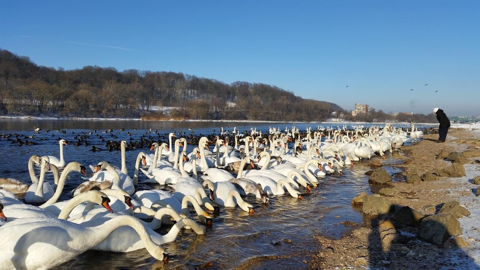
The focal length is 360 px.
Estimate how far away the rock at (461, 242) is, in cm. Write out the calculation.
Edge pixels: (455, 236), (466, 246)
Physical size: about 24.6 cm
Size in pixels = sqrt((466 - 455)^2 + (246 - 236)^2) = 15 px
Distance = focal length * physical size / size in pixels = 360 * 24.6 / 15 = 590.4 cm
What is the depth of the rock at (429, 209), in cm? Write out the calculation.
Edge pixels: (422, 208), (436, 208)
Physical size: about 33.4 cm
Size in pixels = 436 - 422 = 14 px
Distance = focal length * physical size / size in pixels = 360 * 33.4 / 14 = 858.9 cm
